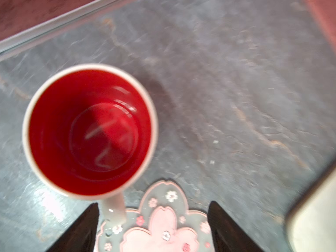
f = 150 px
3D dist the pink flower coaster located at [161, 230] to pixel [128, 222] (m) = 0.04
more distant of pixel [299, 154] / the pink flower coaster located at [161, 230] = pixel [299, 154]
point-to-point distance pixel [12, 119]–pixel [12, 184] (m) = 0.07
